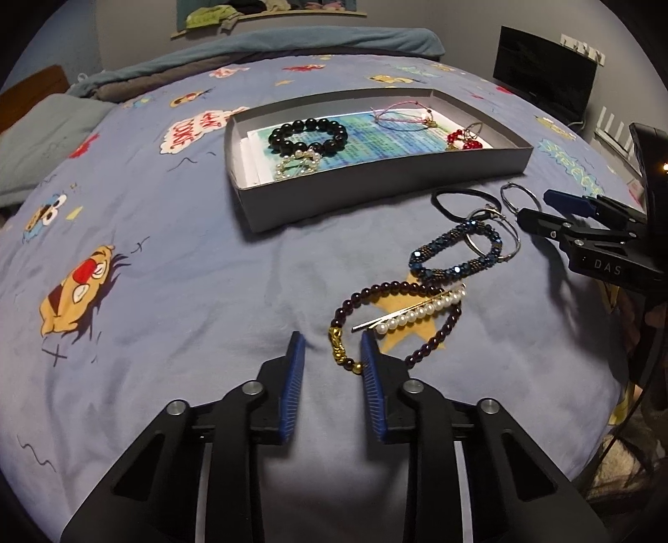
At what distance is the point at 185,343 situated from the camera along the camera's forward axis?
0.112 metres

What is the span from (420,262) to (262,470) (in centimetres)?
13.7

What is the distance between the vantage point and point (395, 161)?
0.155 meters

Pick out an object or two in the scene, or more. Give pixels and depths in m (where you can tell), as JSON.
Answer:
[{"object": "black bead bracelet", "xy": [309, 136]}, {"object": "blue beaded bracelet", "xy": [455, 251]}, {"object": "black monitor", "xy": [543, 75]}, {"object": "grey tray", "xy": [376, 196], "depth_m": 0.175}, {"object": "pearl hair clip", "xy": [422, 311], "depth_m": 0.127}]

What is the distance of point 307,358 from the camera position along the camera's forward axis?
114mm

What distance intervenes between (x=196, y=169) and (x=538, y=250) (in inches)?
12.47

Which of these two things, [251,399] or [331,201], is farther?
[331,201]

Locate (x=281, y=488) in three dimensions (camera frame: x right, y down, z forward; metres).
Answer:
(-0.022, 0.091, 0.080)

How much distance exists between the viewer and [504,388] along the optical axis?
10.5 centimetres

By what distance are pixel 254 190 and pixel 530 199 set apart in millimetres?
238

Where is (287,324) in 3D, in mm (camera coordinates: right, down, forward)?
(-23, 24, 123)

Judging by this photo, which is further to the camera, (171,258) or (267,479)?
(171,258)

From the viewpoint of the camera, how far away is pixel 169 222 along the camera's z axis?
176mm

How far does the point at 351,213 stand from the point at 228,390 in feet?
0.428

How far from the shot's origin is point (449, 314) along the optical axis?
0.429 ft

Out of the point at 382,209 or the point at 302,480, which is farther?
the point at 382,209

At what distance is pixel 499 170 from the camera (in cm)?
19.6

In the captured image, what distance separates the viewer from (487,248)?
0.151 meters
